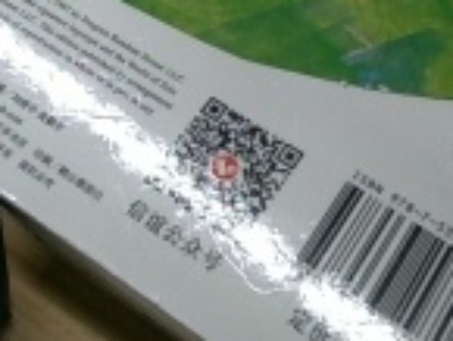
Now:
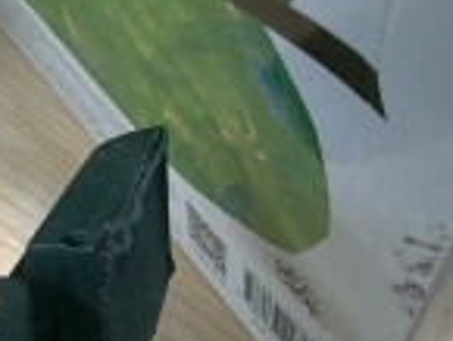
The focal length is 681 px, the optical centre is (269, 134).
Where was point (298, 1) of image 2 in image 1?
moved
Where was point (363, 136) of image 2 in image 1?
moved
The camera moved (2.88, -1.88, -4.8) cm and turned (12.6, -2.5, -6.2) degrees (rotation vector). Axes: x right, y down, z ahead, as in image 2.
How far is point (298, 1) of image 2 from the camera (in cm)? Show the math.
In image 1: it moved, so can't triangulate
Depth: about 6.9 cm
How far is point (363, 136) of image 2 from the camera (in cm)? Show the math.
In image 1: it moved, so can't triangulate
Depth: about 7.0 cm
